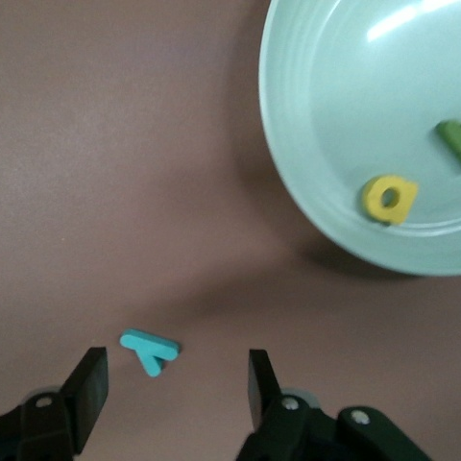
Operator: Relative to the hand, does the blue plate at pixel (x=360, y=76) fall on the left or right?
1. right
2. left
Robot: 1
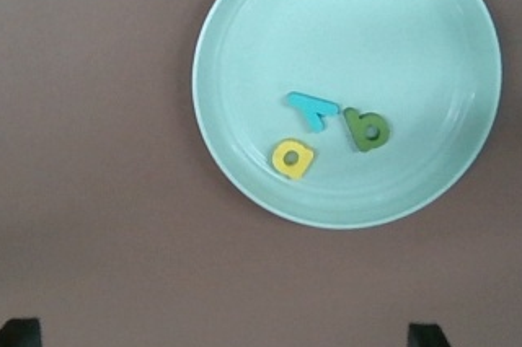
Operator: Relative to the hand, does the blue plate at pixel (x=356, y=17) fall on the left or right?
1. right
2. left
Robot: 1
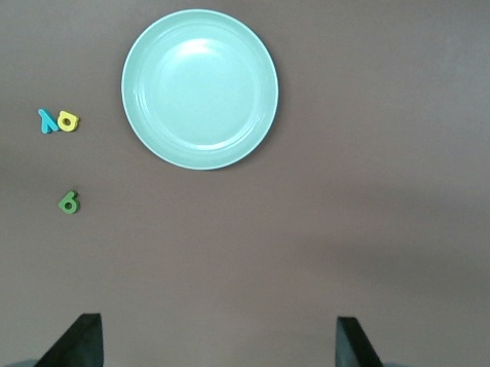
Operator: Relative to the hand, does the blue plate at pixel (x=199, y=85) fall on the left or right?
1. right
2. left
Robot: 2
